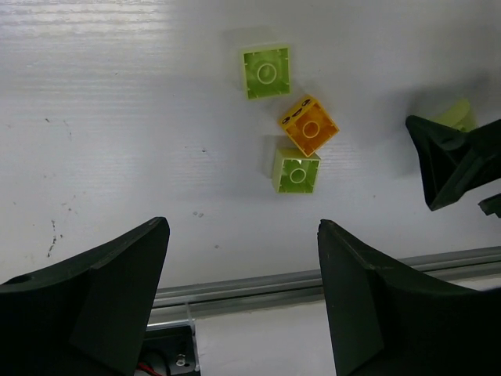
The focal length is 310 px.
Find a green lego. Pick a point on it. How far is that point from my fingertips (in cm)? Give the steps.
Where the fingertips would meet: pixel (237, 225), depth ≈ 14.9 cm
Green lego: pixel (294, 170), depth ≈ 24.0 cm
Forward = object depth - fingertip depth = 24.0 - 14.9 = 9.1 cm
Right of the fingertips ≈ 4.0 cm
Down from the fingertips ≈ -3.3 cm
Distance = √(forward² + right² + down²) = √(9.1² + 4.0² + (-3.3)²) = 10.5 cm
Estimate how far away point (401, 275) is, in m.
0.08
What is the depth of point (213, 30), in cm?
20.2
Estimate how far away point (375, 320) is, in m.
0.07
